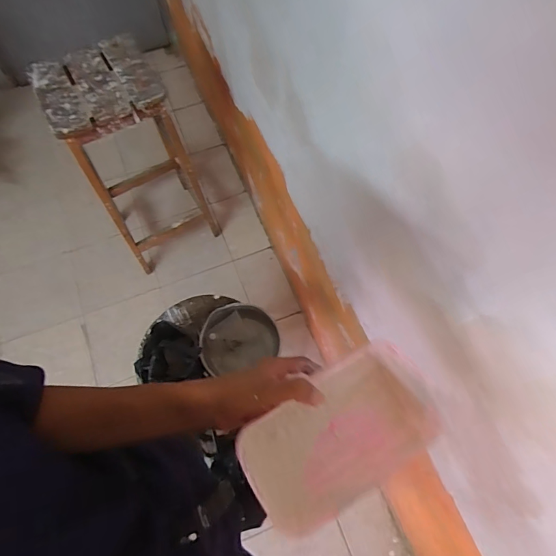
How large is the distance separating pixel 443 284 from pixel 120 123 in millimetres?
935

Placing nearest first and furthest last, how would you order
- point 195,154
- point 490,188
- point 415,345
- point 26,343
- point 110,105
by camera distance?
point 490,188 < point 415,345 < point 110,105 < point 26,343 < point 195,154

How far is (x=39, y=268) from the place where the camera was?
1694 mm

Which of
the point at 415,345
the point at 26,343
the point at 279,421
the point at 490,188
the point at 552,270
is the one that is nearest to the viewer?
the point at 552,270

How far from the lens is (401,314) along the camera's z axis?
1.921ft

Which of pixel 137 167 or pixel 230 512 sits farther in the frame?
pixel 137 167

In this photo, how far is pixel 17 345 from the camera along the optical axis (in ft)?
4.707

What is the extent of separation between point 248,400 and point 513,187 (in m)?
0.296

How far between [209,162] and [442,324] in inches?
62.59

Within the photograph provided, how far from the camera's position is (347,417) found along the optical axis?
0.436 meters

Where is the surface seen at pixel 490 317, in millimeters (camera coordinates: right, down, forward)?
(211, 40, 393)

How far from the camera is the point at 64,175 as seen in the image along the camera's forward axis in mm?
1719

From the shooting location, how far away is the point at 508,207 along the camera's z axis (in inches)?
13.21

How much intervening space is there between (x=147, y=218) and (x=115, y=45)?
758 millimetres

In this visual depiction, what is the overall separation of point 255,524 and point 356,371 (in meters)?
1.006

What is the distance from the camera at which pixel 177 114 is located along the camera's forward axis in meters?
1.953

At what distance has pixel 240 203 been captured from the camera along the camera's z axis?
1.743 metres

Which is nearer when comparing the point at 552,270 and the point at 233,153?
the point at 552,270

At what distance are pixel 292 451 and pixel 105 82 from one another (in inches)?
41.56

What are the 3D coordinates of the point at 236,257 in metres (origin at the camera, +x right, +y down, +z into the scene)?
(-0.168, -0.085, 1.609)

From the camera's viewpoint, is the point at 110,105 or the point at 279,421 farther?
the point at 110,105

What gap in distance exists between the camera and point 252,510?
1.200 metres

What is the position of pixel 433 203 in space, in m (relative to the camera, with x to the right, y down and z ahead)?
(0.167, -0.080, 0.426)
